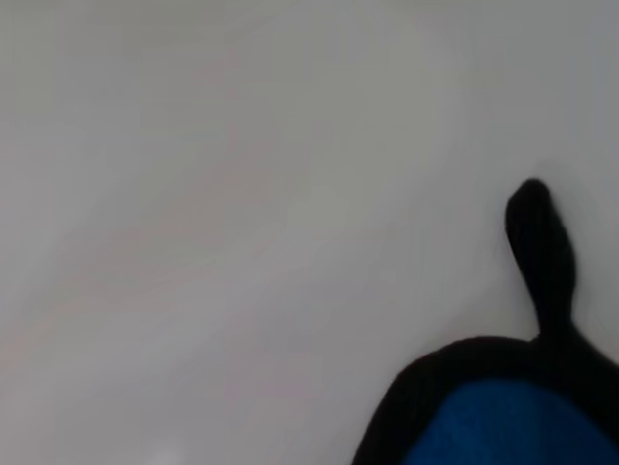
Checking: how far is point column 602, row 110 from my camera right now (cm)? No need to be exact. 23 cm
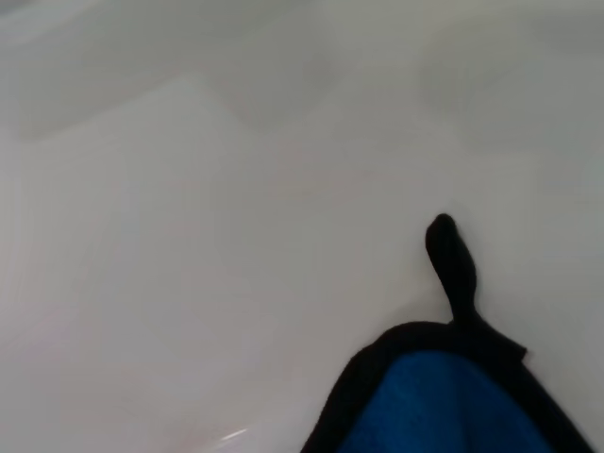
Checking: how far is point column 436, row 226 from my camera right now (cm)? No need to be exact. 22 cm
